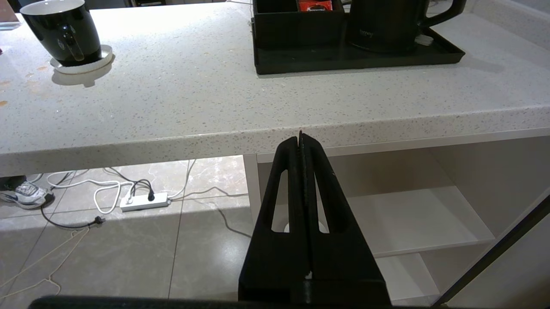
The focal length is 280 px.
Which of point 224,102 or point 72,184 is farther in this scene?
point 72,184

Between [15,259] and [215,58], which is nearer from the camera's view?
[215,58]

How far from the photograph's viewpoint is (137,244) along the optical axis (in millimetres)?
1193

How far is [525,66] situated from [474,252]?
534 mm

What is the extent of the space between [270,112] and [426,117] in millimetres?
209

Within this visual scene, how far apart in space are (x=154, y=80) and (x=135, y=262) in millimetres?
983

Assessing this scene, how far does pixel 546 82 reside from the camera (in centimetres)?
41.7

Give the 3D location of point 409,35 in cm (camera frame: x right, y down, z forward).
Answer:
(23.2, -21.2, 47.0)

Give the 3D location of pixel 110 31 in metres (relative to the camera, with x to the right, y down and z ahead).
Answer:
(-0.356, -0.276, 0.589)

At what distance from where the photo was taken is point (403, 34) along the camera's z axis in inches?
18.41

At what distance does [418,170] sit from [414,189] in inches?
2.92

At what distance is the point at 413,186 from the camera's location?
76.8 cm

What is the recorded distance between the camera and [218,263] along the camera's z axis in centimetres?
113.6

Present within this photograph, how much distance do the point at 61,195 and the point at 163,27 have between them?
1.248m

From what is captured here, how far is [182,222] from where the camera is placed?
1.264 meters

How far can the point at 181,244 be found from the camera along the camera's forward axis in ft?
3.912

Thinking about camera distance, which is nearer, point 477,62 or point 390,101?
point 390,101

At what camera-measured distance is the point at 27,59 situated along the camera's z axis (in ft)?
1.638

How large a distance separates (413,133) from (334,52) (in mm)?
220

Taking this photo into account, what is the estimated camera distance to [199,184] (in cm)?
141.1

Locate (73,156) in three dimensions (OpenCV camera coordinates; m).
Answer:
(-0.246, -0.002, 0.333)

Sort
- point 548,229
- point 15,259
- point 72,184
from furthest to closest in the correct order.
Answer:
point 72,184
point 15,259
point 548,229

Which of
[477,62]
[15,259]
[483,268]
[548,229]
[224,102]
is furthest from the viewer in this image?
[15,259]
